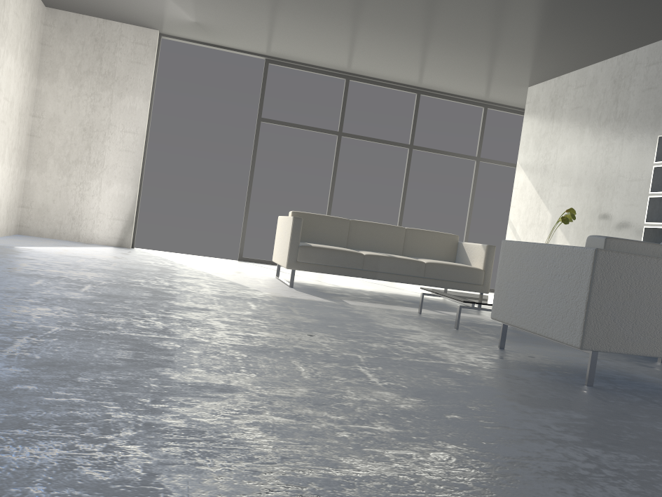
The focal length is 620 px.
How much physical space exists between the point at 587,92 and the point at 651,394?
425cm

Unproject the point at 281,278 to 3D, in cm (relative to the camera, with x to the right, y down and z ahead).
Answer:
(-46, 28, 576)

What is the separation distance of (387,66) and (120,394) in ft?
20.5

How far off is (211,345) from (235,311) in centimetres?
99

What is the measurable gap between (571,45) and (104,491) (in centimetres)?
577

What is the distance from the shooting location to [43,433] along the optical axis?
1.30 m

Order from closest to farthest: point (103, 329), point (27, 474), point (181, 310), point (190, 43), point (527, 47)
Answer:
point (27, 474) → point (103, 329) → point (181, 310) → point (527, 47) → point (190, 43)

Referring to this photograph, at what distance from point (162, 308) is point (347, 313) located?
50.2 inches

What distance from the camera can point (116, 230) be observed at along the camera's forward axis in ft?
23.3

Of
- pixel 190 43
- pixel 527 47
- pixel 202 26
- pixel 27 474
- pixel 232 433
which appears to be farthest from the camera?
pixel 190 43

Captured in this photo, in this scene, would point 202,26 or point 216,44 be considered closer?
point 202,26

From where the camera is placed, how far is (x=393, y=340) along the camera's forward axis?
3180 mm

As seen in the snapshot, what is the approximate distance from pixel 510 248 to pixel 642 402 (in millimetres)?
1064

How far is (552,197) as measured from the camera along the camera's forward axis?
650 cm

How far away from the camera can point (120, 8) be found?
6481 mm

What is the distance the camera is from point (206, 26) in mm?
6664

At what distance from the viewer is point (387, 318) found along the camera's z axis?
159 inches

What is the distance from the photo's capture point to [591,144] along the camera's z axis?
5.99 meters

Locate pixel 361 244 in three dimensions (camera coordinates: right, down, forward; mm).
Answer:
(294, -40, 5923)

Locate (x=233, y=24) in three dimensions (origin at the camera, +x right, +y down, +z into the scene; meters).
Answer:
(-1.01, -2.32, 6.48)

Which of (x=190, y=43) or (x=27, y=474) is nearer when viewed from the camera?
(x=27, y=474)

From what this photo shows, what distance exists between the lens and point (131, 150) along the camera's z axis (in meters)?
7.07

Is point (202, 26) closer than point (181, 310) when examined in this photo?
No
